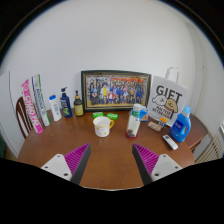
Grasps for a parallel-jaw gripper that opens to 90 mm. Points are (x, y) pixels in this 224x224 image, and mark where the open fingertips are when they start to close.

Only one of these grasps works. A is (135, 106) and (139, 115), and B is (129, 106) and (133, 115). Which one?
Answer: A

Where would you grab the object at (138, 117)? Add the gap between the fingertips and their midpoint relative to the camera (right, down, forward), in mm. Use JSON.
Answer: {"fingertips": [[132, 106], [141, 115]], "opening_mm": 89, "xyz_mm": [120, -3, 423]}

